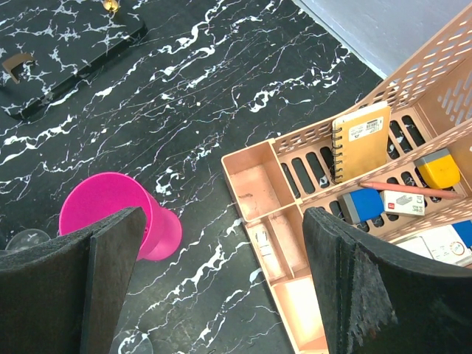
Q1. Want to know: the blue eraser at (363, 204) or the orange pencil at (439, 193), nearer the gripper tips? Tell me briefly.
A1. The closer one is the blue eraser.

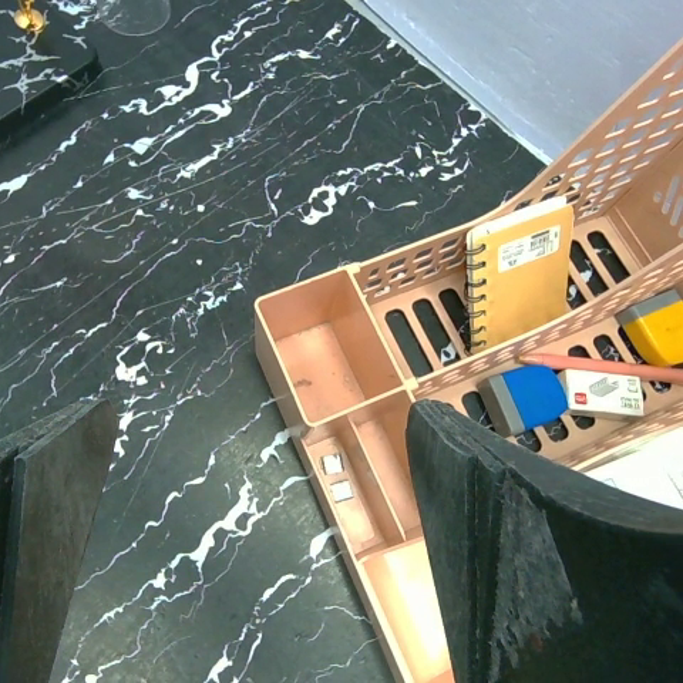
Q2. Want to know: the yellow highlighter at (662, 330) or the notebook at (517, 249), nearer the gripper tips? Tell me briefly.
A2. The closer one is the notebook.

